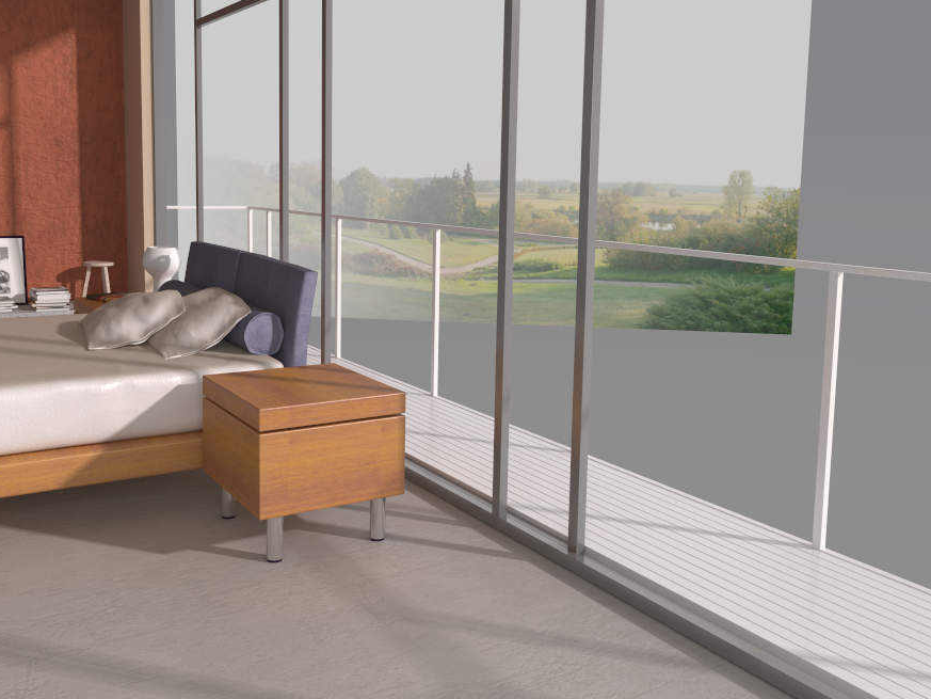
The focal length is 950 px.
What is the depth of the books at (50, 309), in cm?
745.8
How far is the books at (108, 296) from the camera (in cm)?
584.4
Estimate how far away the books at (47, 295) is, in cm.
744.7
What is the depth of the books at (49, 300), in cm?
745.0
